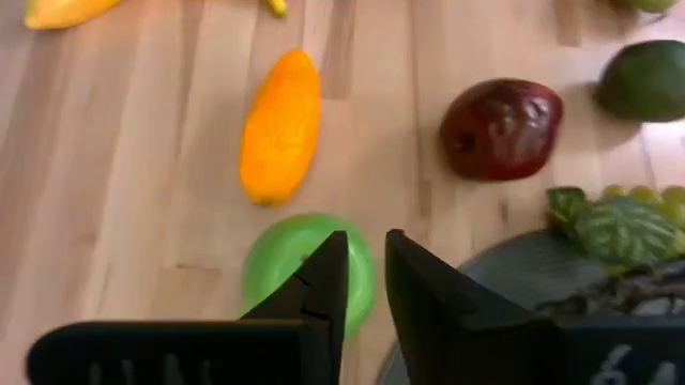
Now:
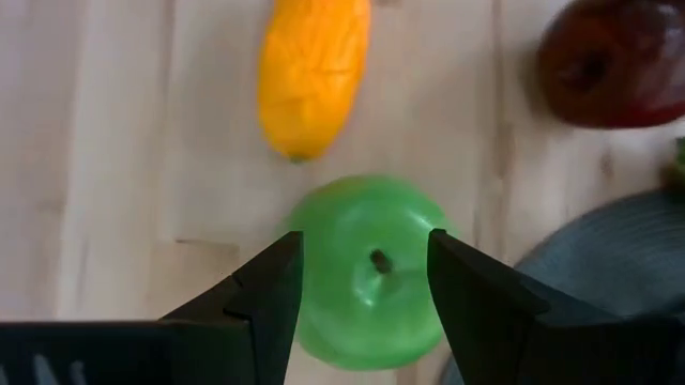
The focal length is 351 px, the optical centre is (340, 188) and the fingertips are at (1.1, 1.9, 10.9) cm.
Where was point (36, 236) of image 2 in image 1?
[72, 263]
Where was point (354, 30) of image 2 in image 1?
[305, 118]
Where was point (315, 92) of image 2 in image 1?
[276, 160]
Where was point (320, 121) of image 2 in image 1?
[281, 179]
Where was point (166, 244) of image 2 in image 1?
[169, 268]
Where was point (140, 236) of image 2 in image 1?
[150, 263]
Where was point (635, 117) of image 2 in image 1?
[501, 173]
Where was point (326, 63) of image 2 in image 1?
[285, 140]
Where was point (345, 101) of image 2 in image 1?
[298, 165]
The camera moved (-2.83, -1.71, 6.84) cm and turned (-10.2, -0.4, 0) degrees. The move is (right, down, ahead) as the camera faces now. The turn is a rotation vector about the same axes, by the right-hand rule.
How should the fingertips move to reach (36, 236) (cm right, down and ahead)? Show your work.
In image 1: (72, 263)
Lens distortion: small
Without the rotation = (72, 263) rotated by (10.2, 0.4, 0) degrees = (82, 199)
Disparity in x = 82 - 36 = 46 px
Pixels from centre = 82 - 340 = -258 px
Depth = (focal length * move right - pixels from centre * move ahead) / disparity = (351 * (-2.83) - (-258) * 6.84) / 46 = (-993.33 - (-1764.72)) / 46 = 771.39 / 46 = 16.8 cm
Right of the camera ≈ -14.8 cm
Down from the camera ≈ 2.3 cm
Offset = (right, down, depth) - fingertips = (-14.8, 2.3, 16.8) - (1.1, 1.9, 10.9) = (-15.9, 0.4, 5.9) cm
Is that point where the fingertips would close? no
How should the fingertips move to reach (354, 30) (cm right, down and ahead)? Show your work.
In image 1: (305, 118)
Lens distortion: small
Without the rotation = (305, 118) rotated by (10.2, 0.4, 0) degrees = (306, 50)
Disparity in x = 306 - 354 = -48 px
Pixels from centre = 306 - 340 = -34 px
Depth = (focal length * move right - pixels from centre * move ahead) / disparity = (351 * (-2.83) - (-34) * 6.84) / (-48) = (-993.33 - (-232.56)) / (-48) = -760.77 / (-48) = 15.8 cm
Right of the camera = (x - centre x) * depth / focal length = (354 - 340) * 15.8 / 351 = 0.6 cm
Down from the camera = (y - centre y) * depth / focal length = (30 - 188) * 15.8 / 351 = -7.1 cm
Offset = (right, down, depth) - fingertips = (0.6, -7.1, 15.8) - (1.1, 1.9, 10.9) = (-0.5, -9.0, 4.9) cm
Is that point where the fingertips would close? no
